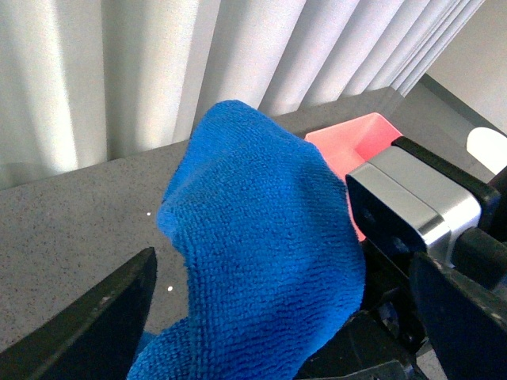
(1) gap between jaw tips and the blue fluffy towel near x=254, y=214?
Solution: 2.1 centimeters
